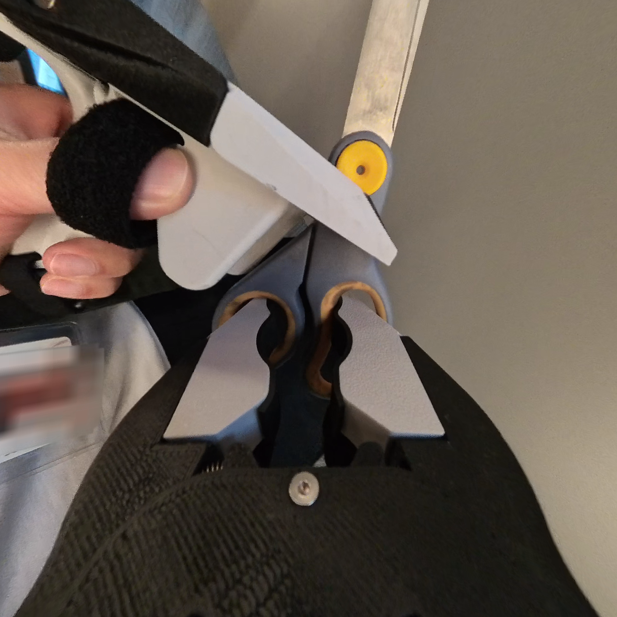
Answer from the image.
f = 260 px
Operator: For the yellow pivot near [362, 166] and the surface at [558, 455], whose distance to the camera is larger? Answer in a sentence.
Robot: Seen from the camera, of the yellow pivot near [362, 166] and the surface at [558, 455] the further one is the surface at [558, 455].
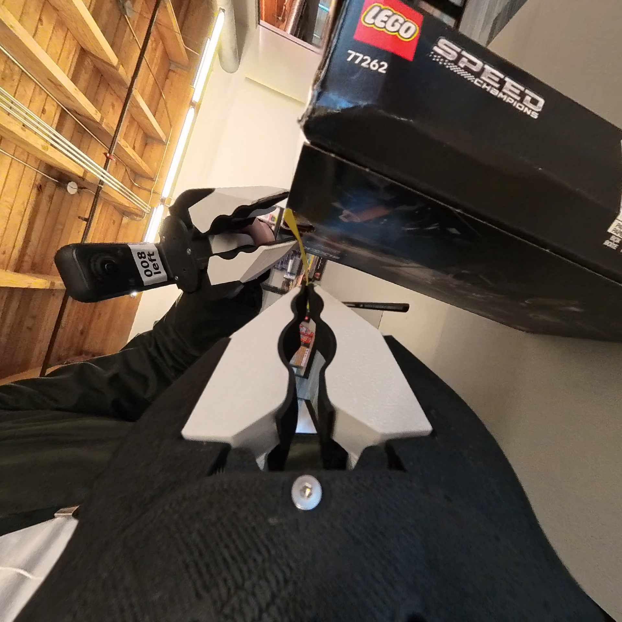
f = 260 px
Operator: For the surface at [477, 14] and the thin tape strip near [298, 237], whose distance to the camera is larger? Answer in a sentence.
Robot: Seen from the camera, of the surface at [477, 14] and the thin tape strip near [298, 237] the further one is the surface at [477, 14].
